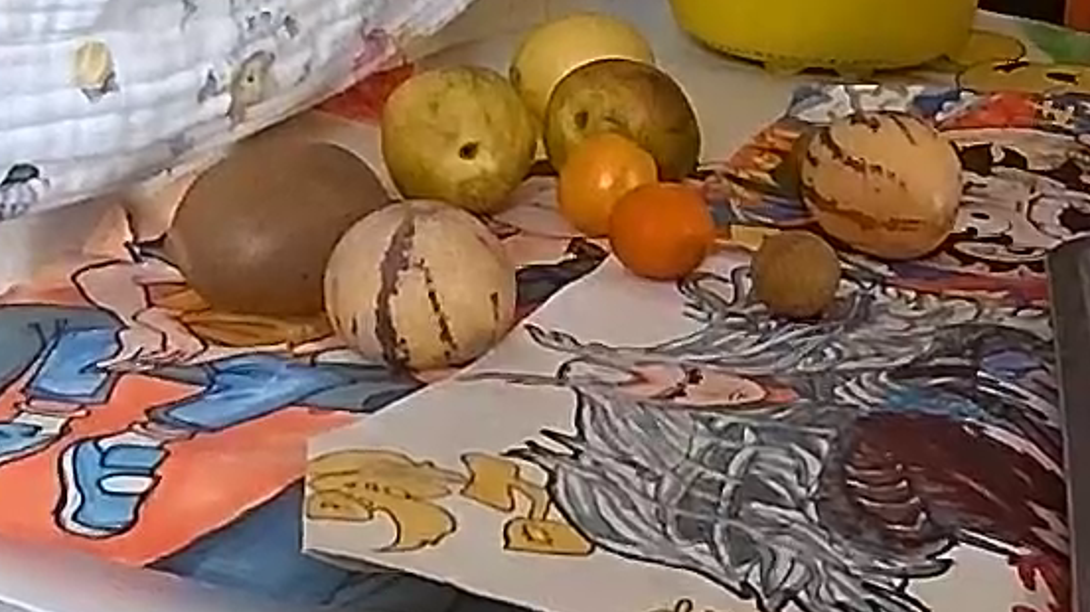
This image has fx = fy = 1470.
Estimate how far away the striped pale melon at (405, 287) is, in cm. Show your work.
Real span ≈ 4.9 cm
Opposite edges: (324, 287), (514, 287)
Span in pixels = 514 - 324 = 190 px
Distance = focal length · real span / span in pixels = 1470 · 4.9 / 190 = 37.9 cm
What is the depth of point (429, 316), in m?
0.36
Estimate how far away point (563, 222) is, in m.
0.50
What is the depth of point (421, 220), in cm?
36.6
